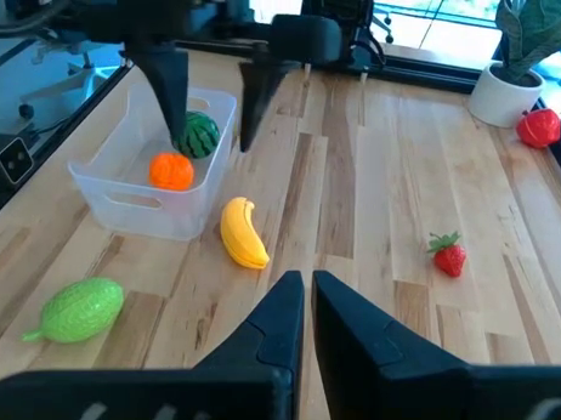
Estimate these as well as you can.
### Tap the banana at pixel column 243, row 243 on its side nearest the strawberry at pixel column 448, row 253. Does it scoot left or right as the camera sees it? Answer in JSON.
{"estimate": "left"}

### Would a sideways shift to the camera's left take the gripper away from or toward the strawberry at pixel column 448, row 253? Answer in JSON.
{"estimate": "away from"}

